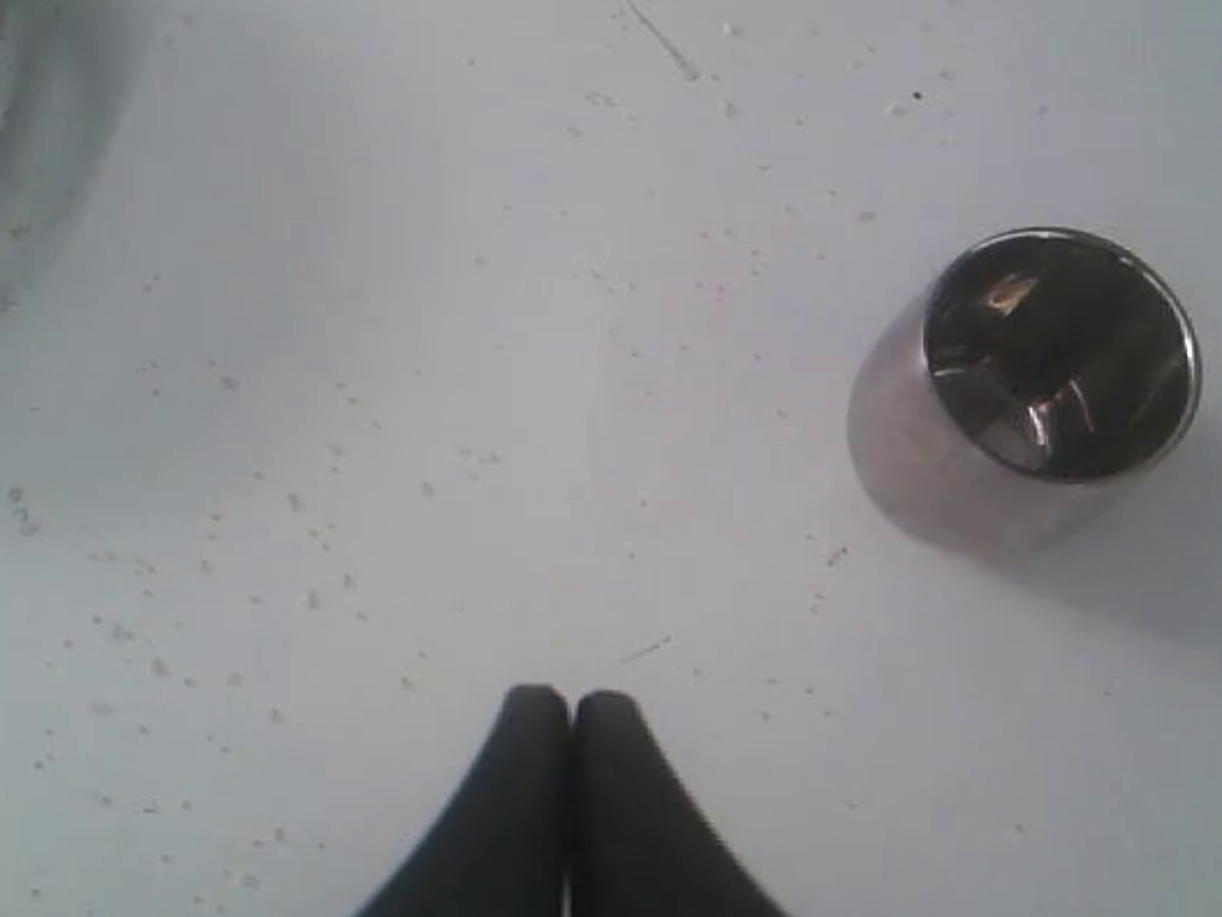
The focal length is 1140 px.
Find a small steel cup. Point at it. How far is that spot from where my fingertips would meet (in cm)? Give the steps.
Where the fingertips would meet: at (576, 811), depth ≈ 12.0 cm
Small steel cup: at (1035, 380), depth ≈ 32.3 cm
Ahead = object depth - fingertip depth = 32.3 - 12.0 = 20.3 cm
Right of the fingertips ≈ 12.8 cm
Down from the fingertips ≈ -6.8 cm
Distance = sqrt(ahead^2 + right^2 + down^2) = sqrt(20.3^2 + 12.8^2 + (-6.8)^2) = 24.9 cm
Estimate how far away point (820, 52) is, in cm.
40.1
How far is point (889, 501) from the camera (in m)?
0.328
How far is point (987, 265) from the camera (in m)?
0.291
